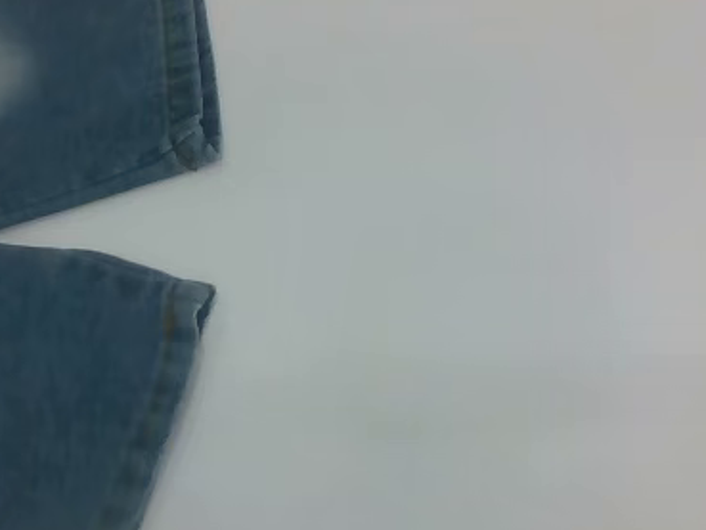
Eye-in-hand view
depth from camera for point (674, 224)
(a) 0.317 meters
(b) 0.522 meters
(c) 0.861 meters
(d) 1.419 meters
b
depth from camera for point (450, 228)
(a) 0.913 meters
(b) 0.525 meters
b
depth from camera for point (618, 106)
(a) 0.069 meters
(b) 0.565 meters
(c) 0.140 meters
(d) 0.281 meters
b
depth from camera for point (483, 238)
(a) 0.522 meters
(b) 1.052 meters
a
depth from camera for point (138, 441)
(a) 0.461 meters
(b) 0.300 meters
a
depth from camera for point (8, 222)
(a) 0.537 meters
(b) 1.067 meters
a
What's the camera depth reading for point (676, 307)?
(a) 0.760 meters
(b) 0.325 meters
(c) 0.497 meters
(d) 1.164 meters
c
